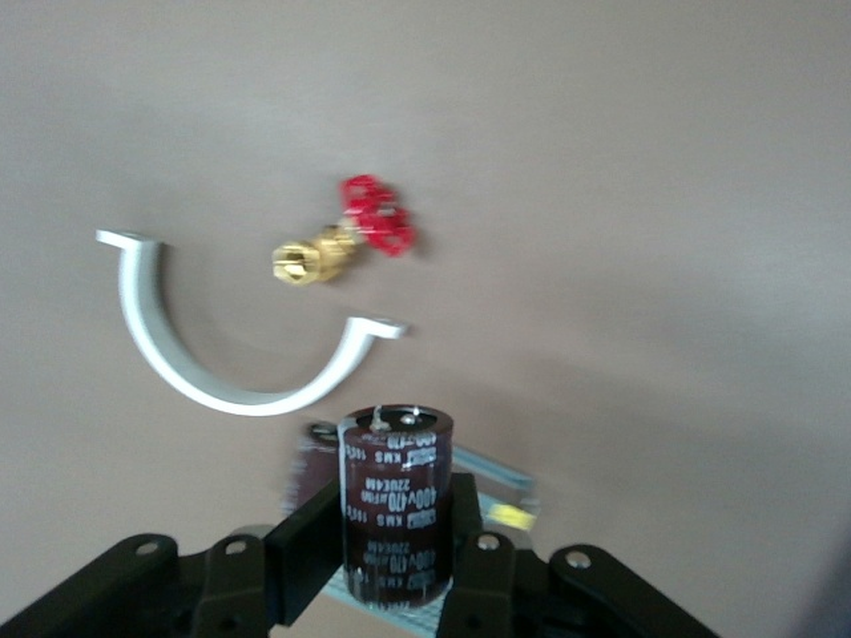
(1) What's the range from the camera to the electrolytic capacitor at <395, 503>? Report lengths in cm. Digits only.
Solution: 12.6
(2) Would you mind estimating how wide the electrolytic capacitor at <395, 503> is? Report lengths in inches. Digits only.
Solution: 1.1
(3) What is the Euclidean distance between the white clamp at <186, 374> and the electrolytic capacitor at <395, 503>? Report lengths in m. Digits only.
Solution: 0.266
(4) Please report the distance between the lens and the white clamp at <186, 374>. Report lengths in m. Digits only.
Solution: 0.342
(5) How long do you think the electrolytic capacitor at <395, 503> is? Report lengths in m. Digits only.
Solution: 0.051
